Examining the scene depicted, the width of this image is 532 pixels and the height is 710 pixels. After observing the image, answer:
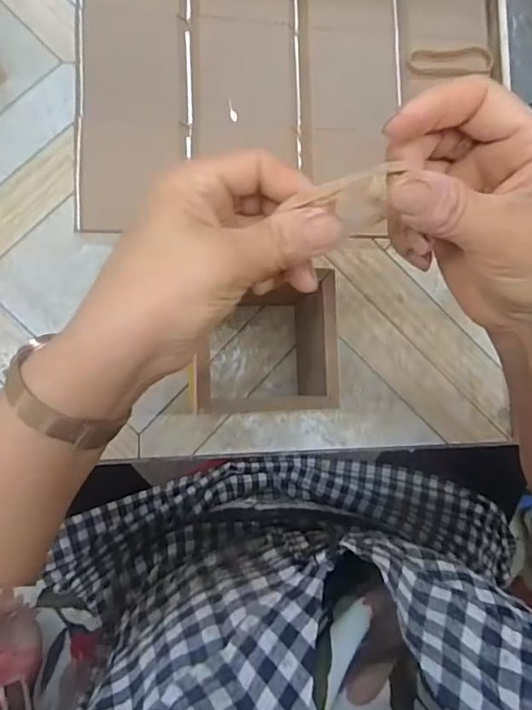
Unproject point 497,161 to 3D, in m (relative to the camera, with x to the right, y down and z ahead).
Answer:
(0.097, -0.081, 0.223)

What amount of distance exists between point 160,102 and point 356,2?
18.7 cm

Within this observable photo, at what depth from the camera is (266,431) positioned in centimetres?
40.4

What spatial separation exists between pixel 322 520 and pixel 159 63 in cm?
41.0

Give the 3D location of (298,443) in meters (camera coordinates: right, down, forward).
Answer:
(0.025, 0.068, 0.410)

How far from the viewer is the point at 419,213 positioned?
212 mm

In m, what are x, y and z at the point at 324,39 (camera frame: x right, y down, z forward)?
(0.048, -0.258, 0.436)

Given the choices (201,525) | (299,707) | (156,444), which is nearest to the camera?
(299,707)

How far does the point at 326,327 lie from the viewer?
0.331 m

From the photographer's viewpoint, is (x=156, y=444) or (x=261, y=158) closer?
(x=261, y=158)

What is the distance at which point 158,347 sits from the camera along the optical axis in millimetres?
218

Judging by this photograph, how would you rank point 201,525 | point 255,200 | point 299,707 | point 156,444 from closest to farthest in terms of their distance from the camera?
point 299,707
point 255,200
point 156,444
point 201,525

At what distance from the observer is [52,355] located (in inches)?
8.72

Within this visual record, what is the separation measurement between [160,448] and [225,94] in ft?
0.910

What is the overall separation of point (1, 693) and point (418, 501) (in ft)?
1.296

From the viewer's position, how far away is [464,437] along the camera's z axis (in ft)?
1.406

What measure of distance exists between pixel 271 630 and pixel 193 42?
0.416 m

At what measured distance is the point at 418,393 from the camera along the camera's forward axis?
42.9 centimetres

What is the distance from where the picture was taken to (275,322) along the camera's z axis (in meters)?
0.413

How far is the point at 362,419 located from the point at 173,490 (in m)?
0.215

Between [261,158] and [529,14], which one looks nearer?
[261,158]

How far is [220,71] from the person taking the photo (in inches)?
16.44

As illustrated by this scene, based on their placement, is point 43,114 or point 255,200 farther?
point 43,114
